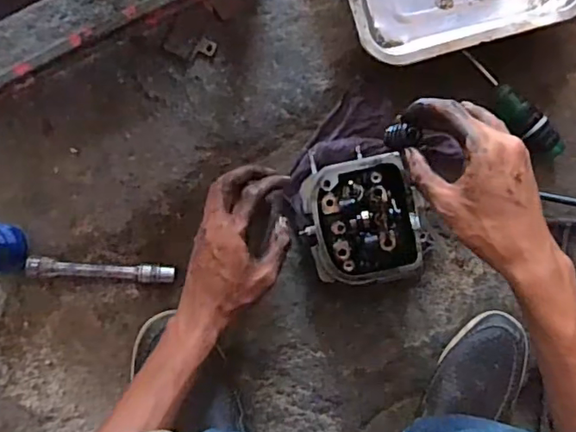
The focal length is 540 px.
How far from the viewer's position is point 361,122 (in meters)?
0.635

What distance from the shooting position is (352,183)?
1.843 feet

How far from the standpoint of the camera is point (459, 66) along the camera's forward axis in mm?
598

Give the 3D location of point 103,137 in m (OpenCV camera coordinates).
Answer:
(-0.200, -0.086, 0.632)

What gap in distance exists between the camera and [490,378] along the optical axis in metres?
0.593

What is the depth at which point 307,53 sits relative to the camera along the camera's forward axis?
2.015ft

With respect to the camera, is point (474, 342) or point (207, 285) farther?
point (474, 342)

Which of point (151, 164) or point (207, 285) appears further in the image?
point (151, 164)

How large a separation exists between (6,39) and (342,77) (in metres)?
0.364

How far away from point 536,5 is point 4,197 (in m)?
0.627

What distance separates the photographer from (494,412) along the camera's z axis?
59.0 cm

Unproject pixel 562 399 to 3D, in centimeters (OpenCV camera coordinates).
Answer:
(21.3, 14.3, 39.0)

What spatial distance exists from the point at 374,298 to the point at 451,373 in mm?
123

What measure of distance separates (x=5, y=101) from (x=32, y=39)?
73mm

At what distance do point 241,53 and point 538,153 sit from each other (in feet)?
1.168

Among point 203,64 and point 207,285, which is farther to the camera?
point 203,64

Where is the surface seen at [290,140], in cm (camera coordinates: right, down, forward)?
(0.5, -8.6, 62.7)

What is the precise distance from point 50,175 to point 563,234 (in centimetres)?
59.8

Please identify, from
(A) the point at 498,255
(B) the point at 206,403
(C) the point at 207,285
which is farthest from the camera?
(B) the point at 206,403

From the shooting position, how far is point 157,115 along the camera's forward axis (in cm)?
63.1

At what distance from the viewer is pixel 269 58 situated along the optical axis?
61.5 cm

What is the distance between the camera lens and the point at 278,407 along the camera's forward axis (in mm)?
658

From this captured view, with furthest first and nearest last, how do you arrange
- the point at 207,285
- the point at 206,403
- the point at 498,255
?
the point at 206,403, the point at 207,285, the point at 498,255
